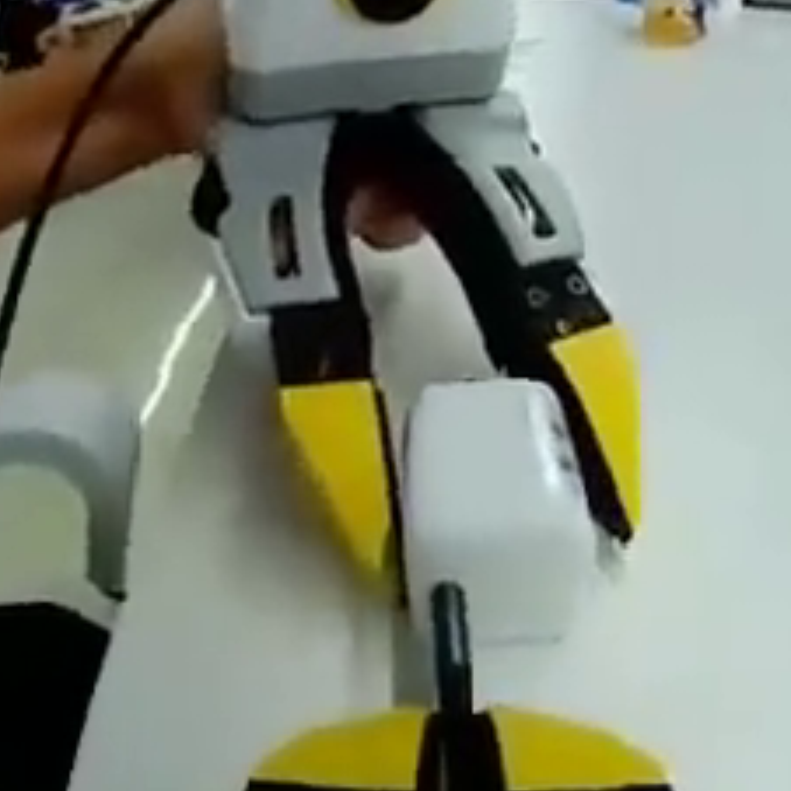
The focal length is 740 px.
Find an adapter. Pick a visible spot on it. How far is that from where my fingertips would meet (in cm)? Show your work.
Where the fingertips would meet: pixel (517, 695), depth ~ 12.8 cm
Adapter: pixel (505, 519), depth ~ 13.6 cm
Forward = object depth - fingertip depth = 13.6 - 12.8 = 0.8 cm
Right of the fingertips ~ -0.2 cm
Down from the fingertips ~ -3.2 cm
Distance = sqrt(forward**2 + right**2 + down**2) = sqrt(0.8**2 + (-0.2)**2 + (-3.2)**2) = 3.3 cm
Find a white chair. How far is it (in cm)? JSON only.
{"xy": [15, 456], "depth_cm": 35.2}
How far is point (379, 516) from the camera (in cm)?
15.3
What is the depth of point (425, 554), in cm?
13.8
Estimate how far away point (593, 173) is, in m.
0.40
